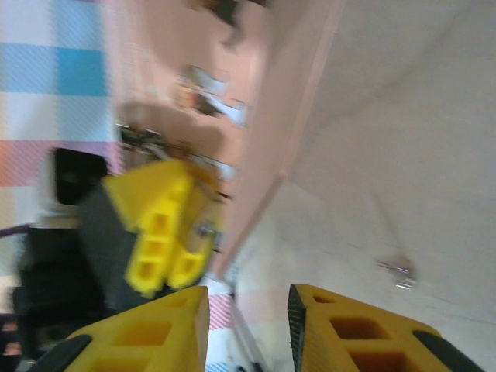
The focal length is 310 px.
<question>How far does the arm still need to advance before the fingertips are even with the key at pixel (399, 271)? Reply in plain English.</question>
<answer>Roughly 8.4 cm ahead of the tips.</answer>
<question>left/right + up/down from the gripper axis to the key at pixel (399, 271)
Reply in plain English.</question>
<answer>You'd move 9.9 cm right and 6.3 cm down.</answer>
